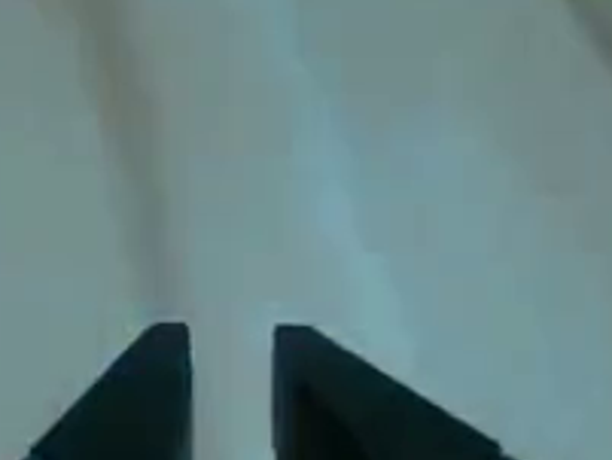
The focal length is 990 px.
(1) For this image, determine the depth of pixel 516,336. Round it.
Solution: 0.20 m
(2) Distance of pixel 433,38 from the lens? Round it.
Solution: 0.24 m
(3) How far does pixel 248,150 lie from the point of view of this shot? Round it.
Solution: 0.23 m
(4) Say the depth of pixel 494,379. Round it.
Solution: 0.20 m
(5) Pixel 592,233 nearer to the lens than pixel 245,1?
Solution: yes
(6) Checking: how far is pixel 7,68 from my camera right now? Round it.
Solution: 0.24 m
(7) Estimate how far pixel 516,336 lies from pixel 433,38 in the physical scene. Round it.
Solution: 0.08 m
